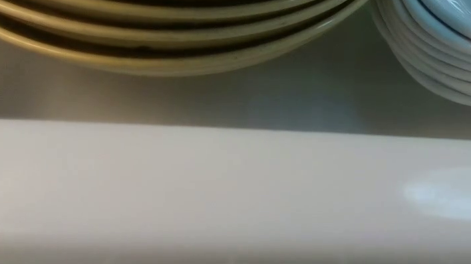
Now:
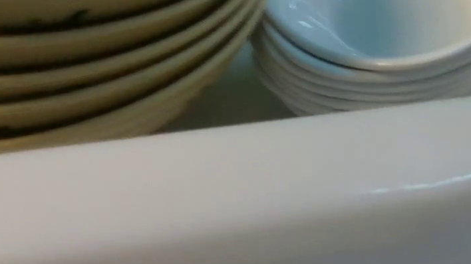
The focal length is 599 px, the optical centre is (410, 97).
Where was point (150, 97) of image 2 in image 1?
[283, 41]
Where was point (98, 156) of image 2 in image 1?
[260, 148]
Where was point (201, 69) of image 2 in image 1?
[333, 21]
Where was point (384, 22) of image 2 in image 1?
out of view
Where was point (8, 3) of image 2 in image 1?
out of view
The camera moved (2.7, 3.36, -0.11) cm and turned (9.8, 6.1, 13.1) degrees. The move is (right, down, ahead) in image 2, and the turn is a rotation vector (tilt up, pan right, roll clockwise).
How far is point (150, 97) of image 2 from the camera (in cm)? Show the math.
In image 1: (283, 41)
Lens distortion: small
Without the rotation = (283, 41) rotated by (-9.8, -6.1, -13.1) degrees = (217, 182)
Parallax in y = 182 - 97 = 85 px
Pixels from centre = 182 - 97 = 85 px
Depth = (focal length × move down - pixels from centre × move ahead) / parallax = (599 × 3.36 - 85 × (-0.11)) / 85 = (2012.64 - (-9.35)) / 85 = 2021.99 / 85 = 23.8 cm
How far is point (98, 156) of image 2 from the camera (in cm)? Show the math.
In image 1: (260, 148)
Lens distortion: small
Without the rotation = (260, 148) rotated by (-9.8, -6.1, -13.1) degrees = (213, 300)
Parallax in y = 300 - 156 = 144 px
Pixels from centre = 300 - 97 = 203 px
Depth = (focal length × move down - pixels from centre × move ahead) / parallax = (599 × 3.36 - 203 × (-0.11)) / 144 = (2012.64 - (-22.33)) / 144 = 2034.97 / 144 = 14.1 cm
